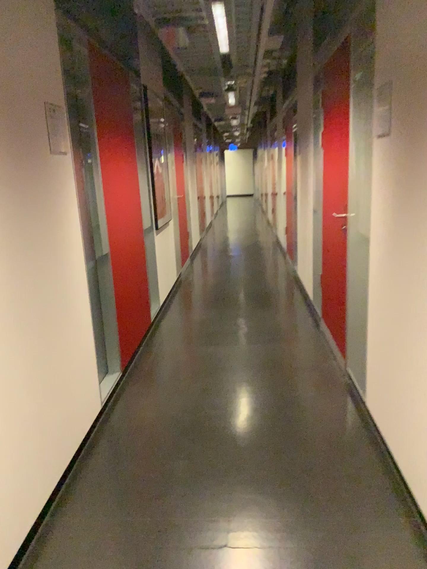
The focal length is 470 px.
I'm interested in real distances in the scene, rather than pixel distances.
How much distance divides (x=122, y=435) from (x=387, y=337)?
1.47 metres

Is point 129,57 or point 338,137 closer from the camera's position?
point 338,137

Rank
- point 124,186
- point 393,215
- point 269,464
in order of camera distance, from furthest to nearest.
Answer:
point 124,186 > point 269,464 > point 393,215

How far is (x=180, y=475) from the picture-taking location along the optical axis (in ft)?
7.21

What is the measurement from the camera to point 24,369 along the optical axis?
1.80m

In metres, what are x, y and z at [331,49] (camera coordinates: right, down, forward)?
(0.76, -1.46, 3.02)

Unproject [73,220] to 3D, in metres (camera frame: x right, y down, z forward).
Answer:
(-0.71, -0.30, 2.42)

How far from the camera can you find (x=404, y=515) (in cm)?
189

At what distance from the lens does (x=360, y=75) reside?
2.38 m

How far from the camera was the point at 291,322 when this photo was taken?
14.0 feet

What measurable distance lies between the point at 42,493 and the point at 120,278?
162 centimetres

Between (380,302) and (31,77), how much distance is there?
180 centimetres

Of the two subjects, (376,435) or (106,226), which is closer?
(376,435)

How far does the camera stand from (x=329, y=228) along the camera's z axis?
3525 millimetres

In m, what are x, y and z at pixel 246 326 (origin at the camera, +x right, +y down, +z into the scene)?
(0.31, 0.43, 4.22)

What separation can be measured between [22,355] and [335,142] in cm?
243

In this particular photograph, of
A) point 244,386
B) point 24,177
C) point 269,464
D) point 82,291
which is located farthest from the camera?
point 244,386

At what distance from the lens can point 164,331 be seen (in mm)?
4203

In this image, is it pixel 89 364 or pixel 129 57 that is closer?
pixel 89 364

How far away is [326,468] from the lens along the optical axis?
2.19 m

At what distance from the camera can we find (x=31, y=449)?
182cm

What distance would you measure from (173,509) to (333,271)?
2.01 metres

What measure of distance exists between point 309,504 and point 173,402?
115cm
